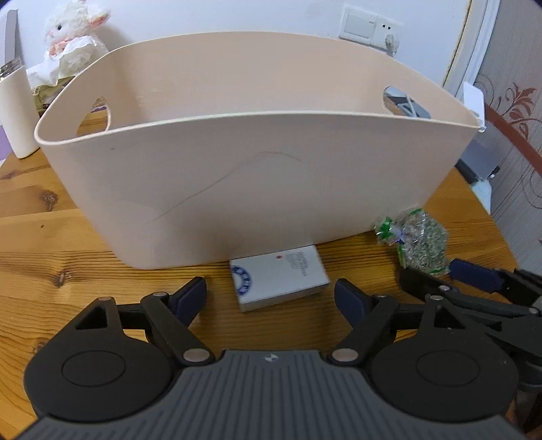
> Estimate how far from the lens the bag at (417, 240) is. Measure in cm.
Close to 16.4 centimeters.
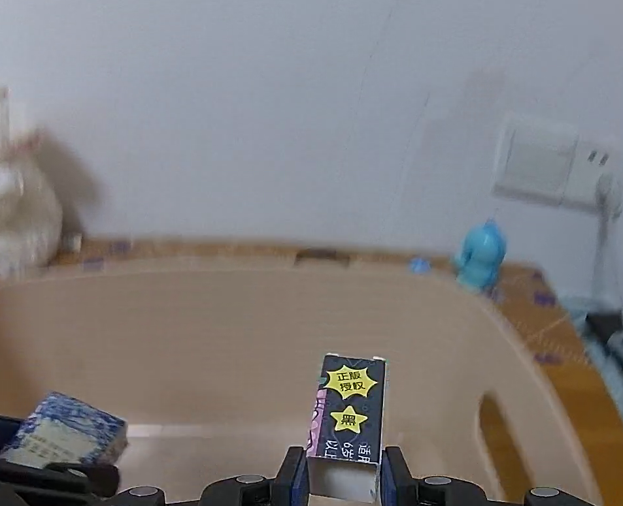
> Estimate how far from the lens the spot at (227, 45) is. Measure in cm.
Close to 47.9 centimeters.
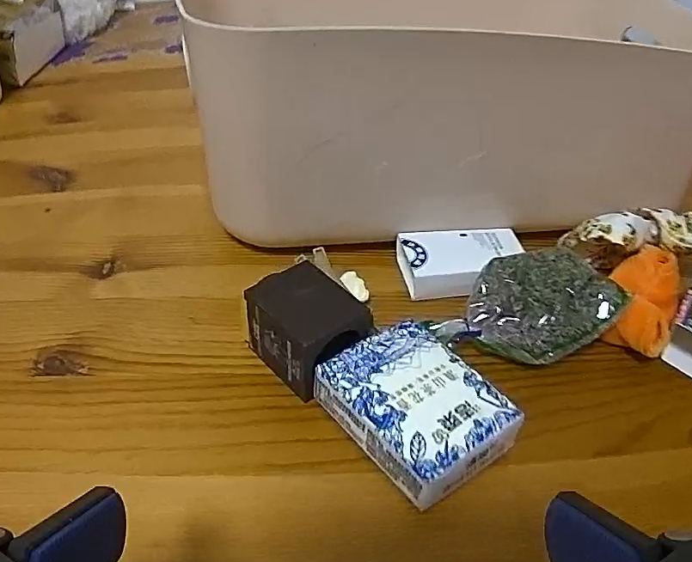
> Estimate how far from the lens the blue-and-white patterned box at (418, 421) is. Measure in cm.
Close to 21.0 centimeters.
